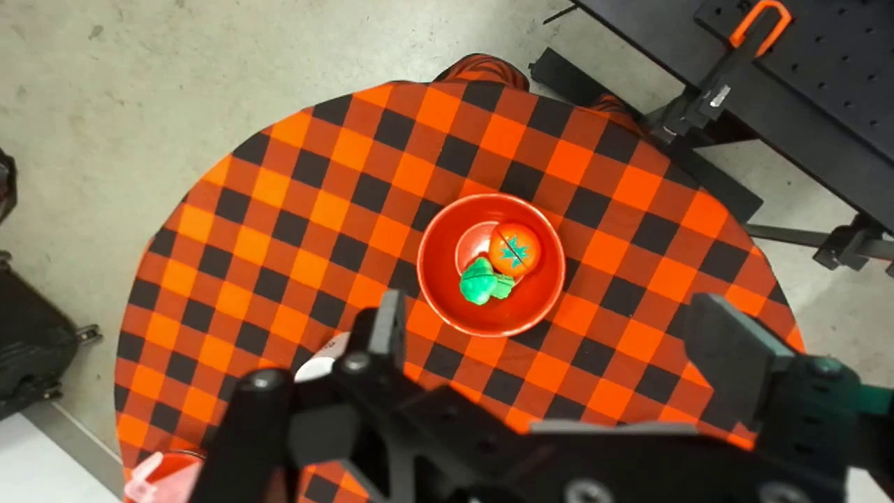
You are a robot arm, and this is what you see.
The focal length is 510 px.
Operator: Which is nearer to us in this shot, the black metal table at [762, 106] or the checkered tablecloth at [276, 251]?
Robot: black metal table
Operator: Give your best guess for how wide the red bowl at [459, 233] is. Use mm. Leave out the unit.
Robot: 162
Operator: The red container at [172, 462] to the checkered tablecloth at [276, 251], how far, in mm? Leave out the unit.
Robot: 331
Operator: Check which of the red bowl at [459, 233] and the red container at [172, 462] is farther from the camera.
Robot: red container
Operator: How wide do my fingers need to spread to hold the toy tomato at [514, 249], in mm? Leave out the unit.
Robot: 57
